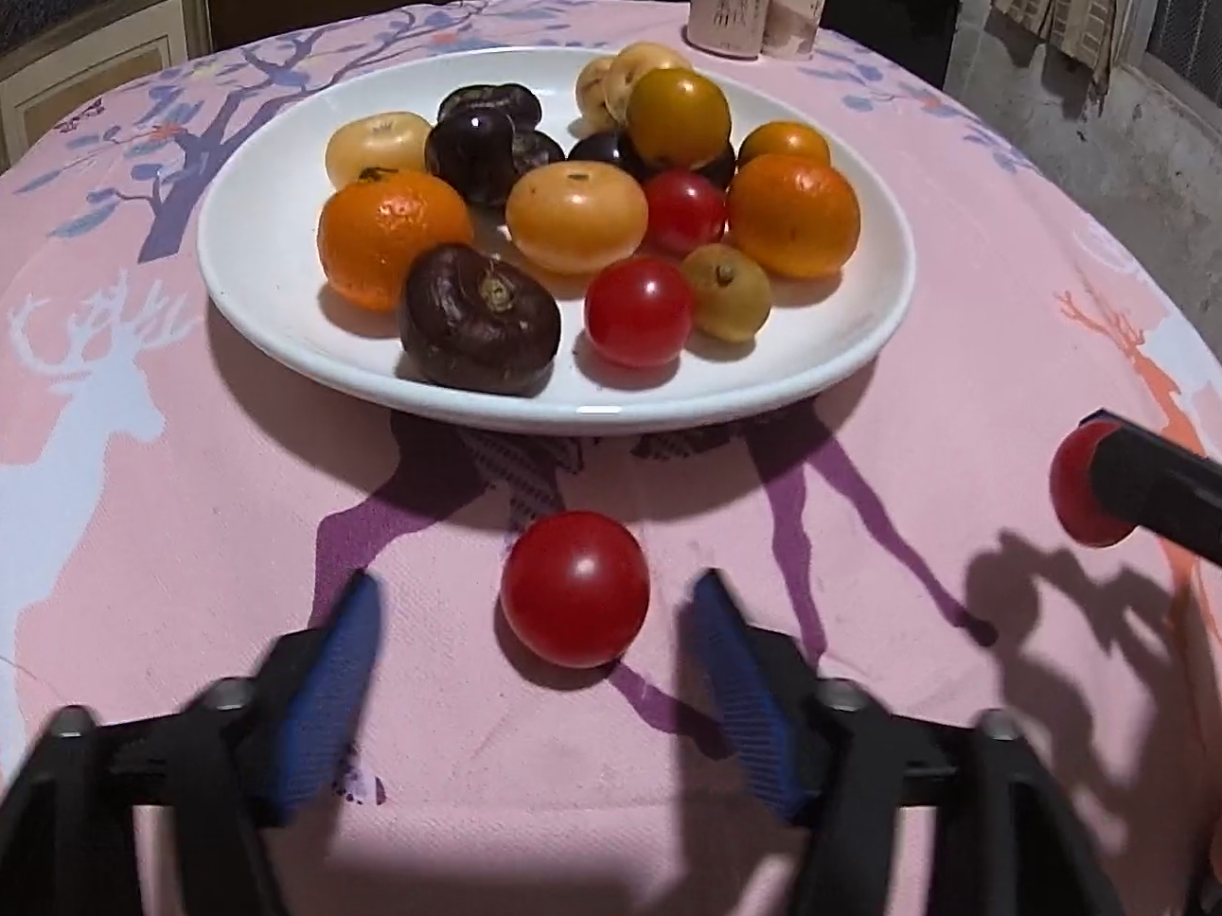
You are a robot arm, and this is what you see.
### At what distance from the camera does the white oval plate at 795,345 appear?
0.161 m.

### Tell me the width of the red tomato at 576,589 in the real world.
0.029 m.

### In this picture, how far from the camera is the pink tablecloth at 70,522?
0.130 m.

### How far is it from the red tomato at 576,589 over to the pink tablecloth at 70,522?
0.146 m.

